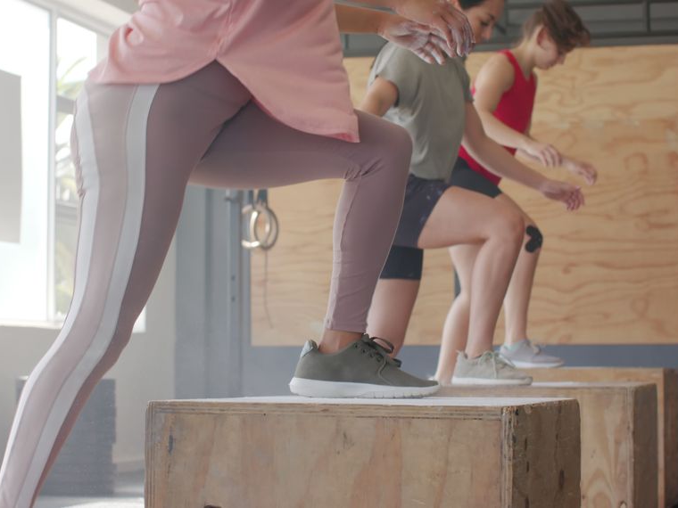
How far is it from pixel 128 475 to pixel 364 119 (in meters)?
3.90

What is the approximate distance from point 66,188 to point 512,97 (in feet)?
8.58

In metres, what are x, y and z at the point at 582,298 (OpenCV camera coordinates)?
(1.11, 0.20, 5.18)

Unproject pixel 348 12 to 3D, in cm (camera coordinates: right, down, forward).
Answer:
(2, -39, 183)

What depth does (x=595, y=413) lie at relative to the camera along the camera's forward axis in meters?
2.52

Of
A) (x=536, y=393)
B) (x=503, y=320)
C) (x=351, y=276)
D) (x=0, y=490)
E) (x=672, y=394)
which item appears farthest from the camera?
(x=503, y=320)

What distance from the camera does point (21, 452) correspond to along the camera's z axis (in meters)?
1.31

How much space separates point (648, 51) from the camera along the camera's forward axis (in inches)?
206

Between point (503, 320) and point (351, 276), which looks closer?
point (351, 276)

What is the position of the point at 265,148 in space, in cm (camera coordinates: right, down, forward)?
(-11, -15, 161)

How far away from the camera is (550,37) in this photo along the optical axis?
135 inches

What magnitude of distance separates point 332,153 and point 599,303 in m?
3.77

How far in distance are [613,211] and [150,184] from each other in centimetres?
407

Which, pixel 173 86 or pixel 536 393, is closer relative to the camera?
pixel 173 86

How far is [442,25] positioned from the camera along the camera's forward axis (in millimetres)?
1700

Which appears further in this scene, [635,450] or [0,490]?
[635,450]

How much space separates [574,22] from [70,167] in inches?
110

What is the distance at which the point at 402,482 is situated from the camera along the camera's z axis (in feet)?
4.70

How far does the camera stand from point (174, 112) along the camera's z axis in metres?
1.46

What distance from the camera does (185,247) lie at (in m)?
5.92

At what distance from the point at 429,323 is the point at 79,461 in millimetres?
1729

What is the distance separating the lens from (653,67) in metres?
5.23

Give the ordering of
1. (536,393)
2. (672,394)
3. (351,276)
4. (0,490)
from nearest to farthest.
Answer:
(0,490) < (351,276) < (536,393) < (672,394)
